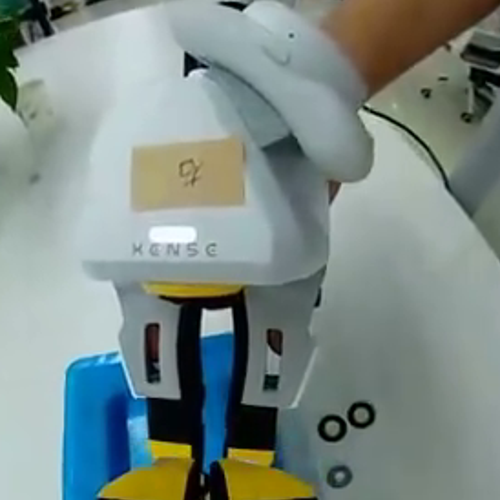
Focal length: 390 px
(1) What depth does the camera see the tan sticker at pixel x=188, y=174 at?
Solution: Looks like 8 cm.
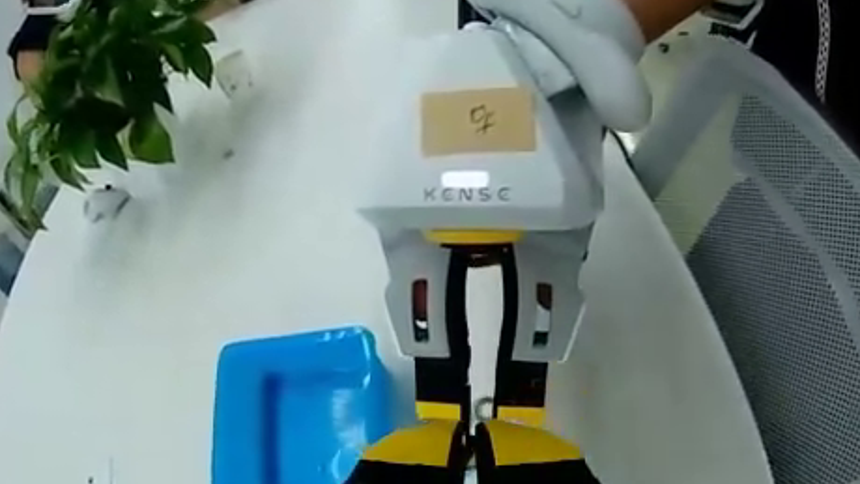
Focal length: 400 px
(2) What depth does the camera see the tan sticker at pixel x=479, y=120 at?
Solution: Looks like 8 cm.
